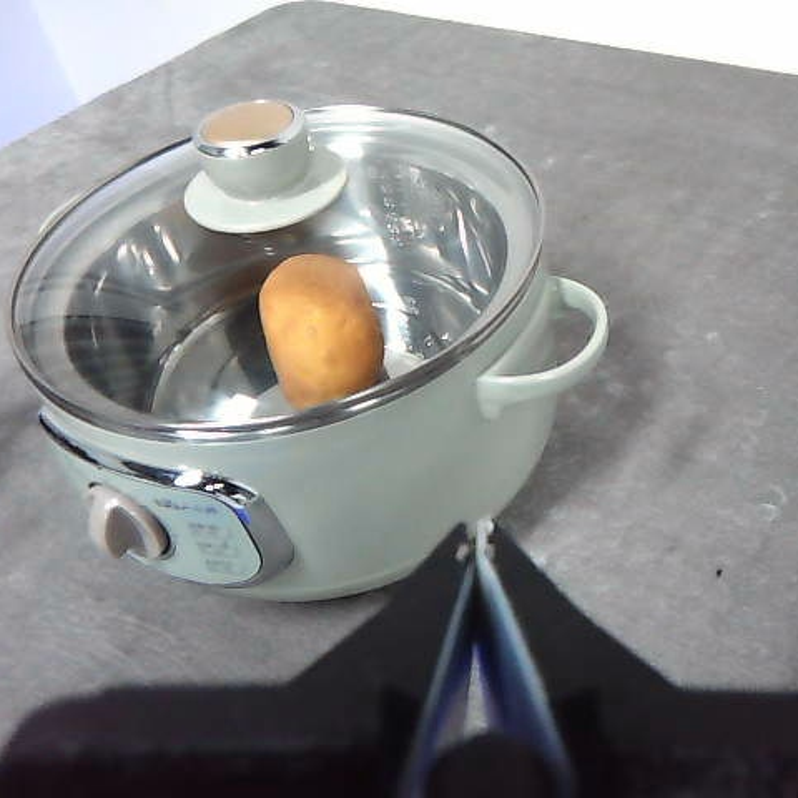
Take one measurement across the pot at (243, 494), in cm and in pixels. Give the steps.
Real size ≈ 22.4 cm
Edges: (74, 479), (541, 213)
Size in pixels = √((541 - 74)² + (479 - 213)²) = 537 px
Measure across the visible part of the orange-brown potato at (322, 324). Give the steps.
Real size ≈ 5.3 cm
Edges: (268, 343), (373, 308)
Size in pixels = √((373 - 268)² + (343 - 308)²) = 111 px
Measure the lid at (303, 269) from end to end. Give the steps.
Real size ≈ 22.9 cm
Edges: (12, 302), (539, 244)
Size in pixels = √((539 - 12)² + (302 - 244)²) = 530 px
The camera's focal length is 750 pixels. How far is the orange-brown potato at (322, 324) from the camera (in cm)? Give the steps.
Depth = focal length · real size / size in pixels = 750 · 5.3 / 111 = 35.8 cm
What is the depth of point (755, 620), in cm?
34.0
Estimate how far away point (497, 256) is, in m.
0.358
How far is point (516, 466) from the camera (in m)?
0.351
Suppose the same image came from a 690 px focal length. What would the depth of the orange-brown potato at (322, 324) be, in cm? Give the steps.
Depth = focal length · real size / size in pixels = 690 · 5.3 / 111 = 32.9 cm
